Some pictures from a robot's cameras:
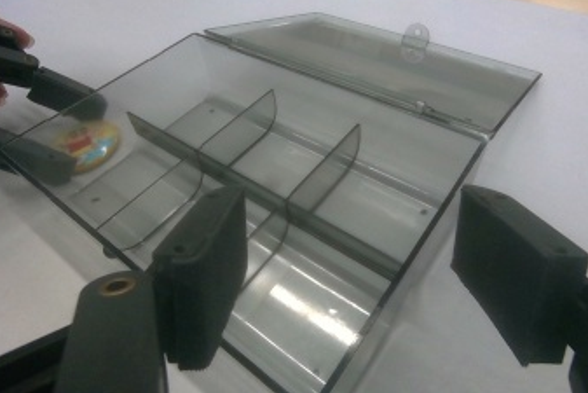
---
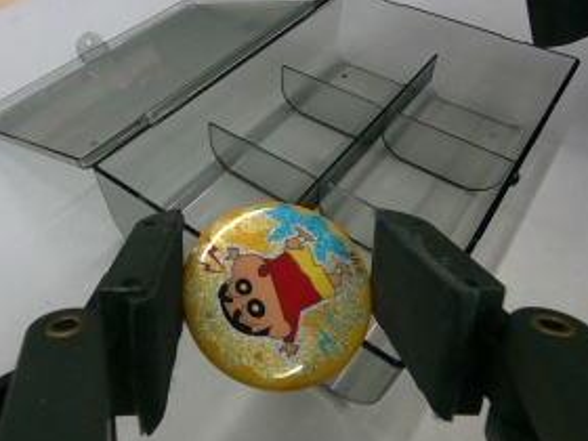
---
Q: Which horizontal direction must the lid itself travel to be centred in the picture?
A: right
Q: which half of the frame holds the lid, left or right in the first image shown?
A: right
